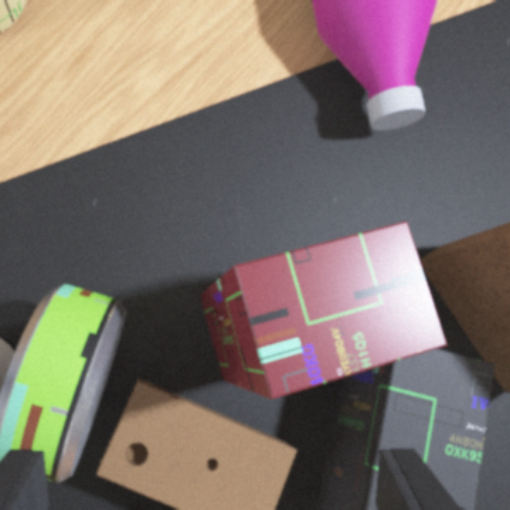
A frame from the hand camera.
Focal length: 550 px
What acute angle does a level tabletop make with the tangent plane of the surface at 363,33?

55°

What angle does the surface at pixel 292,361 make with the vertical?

90°

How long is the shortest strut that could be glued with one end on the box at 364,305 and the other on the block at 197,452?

1.7cm

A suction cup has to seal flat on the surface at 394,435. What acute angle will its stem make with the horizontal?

90°

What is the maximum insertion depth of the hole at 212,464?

0.6cm

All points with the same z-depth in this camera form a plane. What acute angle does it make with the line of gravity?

75°

